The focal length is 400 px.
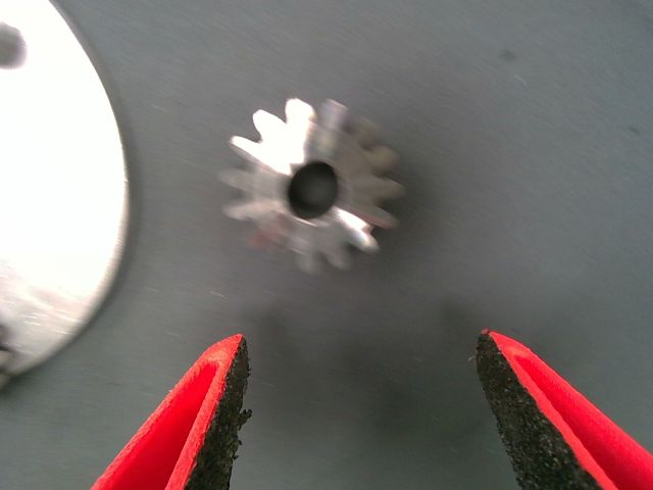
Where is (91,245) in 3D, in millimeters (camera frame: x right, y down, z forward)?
(-68, -2, 112)

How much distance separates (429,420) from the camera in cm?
14.7

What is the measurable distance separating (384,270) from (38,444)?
13.6 centimetres

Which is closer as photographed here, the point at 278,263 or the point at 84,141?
the point at 84,141

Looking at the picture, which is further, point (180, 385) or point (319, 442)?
point (319, 442)

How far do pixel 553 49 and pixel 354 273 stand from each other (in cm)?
8.8

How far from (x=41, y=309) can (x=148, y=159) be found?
2.17 inches

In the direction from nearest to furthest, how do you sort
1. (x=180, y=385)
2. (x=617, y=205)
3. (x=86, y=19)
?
(x=180, y=385) < (x=86, y=19) < (x=617, y=205)

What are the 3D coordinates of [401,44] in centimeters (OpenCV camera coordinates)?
(2.0, -5.8, 10.9)

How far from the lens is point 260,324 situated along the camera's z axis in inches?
5.15

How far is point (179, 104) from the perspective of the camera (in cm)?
10.9

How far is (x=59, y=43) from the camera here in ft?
0.318

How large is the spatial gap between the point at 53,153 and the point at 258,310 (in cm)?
7.3

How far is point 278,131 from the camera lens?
0.108 meters

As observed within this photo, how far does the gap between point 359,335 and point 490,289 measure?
47mm

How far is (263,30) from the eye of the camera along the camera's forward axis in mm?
106

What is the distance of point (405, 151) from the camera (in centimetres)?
11.7

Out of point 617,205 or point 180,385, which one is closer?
point 180,385

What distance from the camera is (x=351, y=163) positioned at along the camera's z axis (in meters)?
0.110

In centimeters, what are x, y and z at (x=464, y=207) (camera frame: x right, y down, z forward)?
(4.3, -1.4, 12.4)

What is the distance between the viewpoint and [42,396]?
0.132 m

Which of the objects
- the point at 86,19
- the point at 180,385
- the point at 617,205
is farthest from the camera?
the point at 617,205

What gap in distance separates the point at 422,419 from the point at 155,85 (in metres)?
0.142
